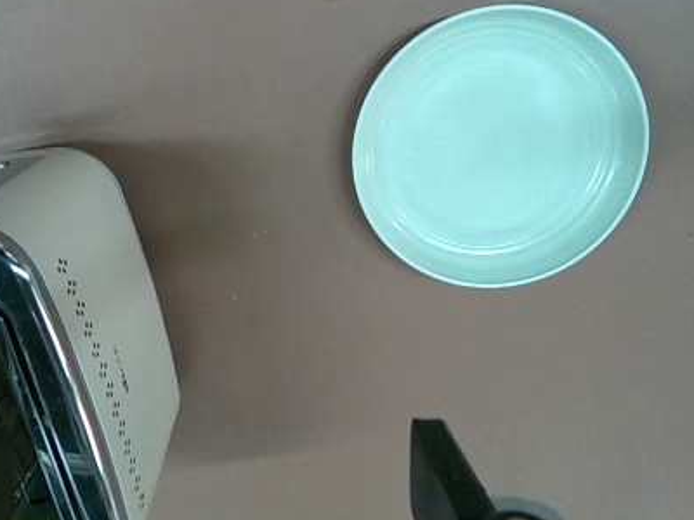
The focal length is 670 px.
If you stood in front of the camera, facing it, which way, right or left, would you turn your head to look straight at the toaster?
right
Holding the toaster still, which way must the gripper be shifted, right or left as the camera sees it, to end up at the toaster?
left
